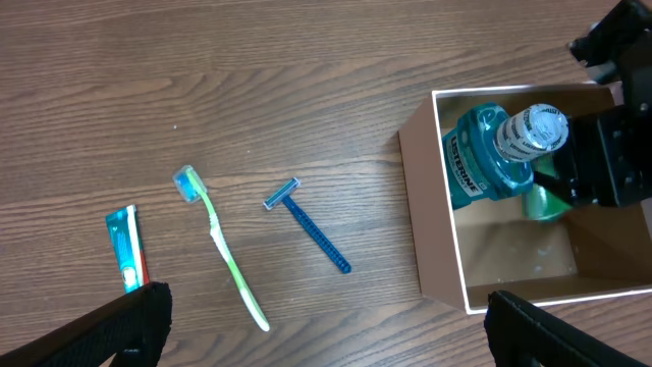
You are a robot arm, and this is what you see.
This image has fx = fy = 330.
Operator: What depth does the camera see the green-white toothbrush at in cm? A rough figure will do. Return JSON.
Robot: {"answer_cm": 35}
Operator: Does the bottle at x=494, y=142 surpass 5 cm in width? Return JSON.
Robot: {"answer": true}
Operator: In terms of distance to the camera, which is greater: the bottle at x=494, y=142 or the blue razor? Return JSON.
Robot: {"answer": "blue razor"}
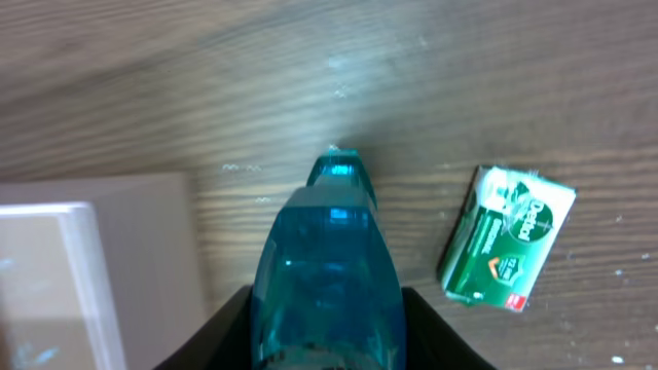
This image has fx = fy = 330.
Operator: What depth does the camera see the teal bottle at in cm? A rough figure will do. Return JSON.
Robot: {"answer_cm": 7}
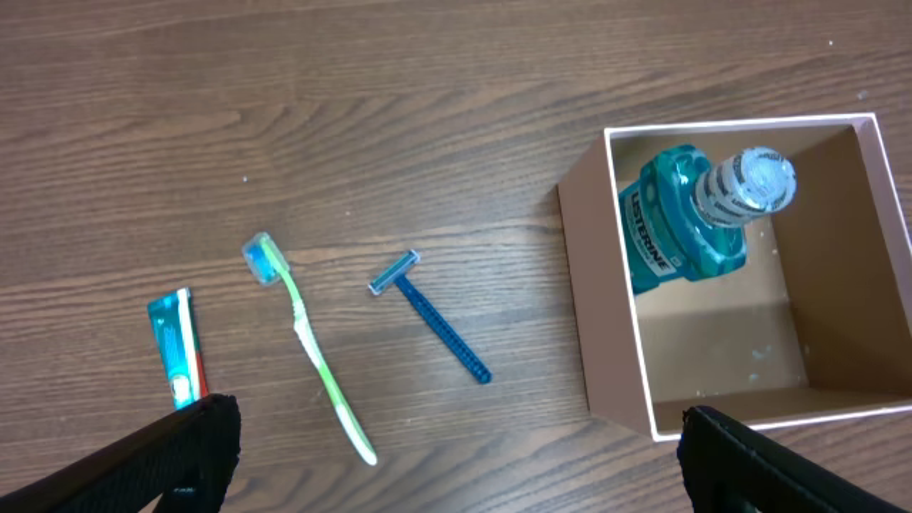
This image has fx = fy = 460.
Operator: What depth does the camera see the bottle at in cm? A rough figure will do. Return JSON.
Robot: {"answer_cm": 24}
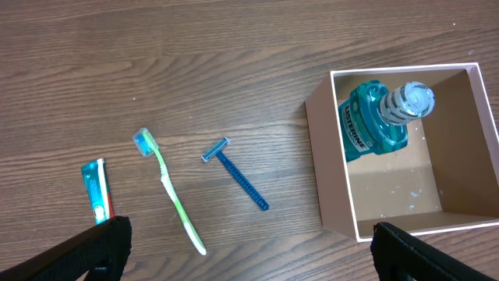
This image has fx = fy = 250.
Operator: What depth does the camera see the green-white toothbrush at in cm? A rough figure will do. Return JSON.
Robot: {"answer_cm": 35}
